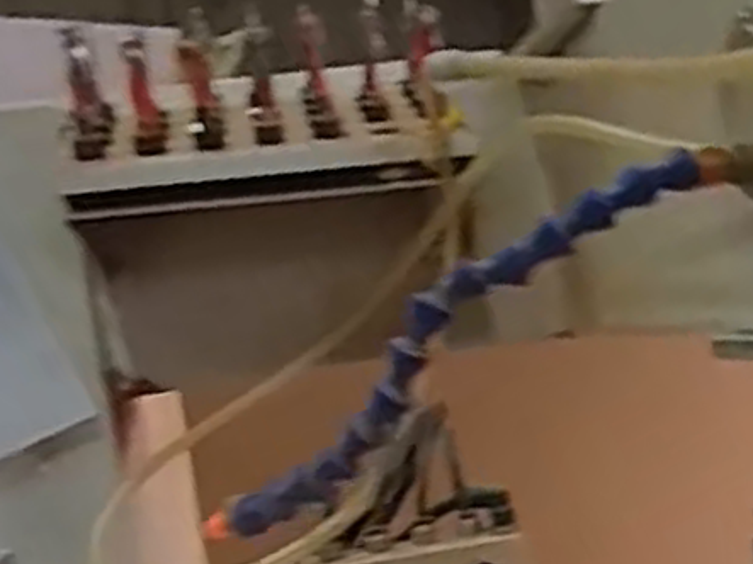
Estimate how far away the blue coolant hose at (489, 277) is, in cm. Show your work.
Edges: (204, 538), (691, 151)
Real span ≈ 22.4 cm
Apparent span = √((691 - 204)² + (538 - 151)²) = 622 px
Focal length ≈ 1180 px
Depth = focal length × real span / apparent span = 1180 × 22.4 / 622 = 42.5 cm
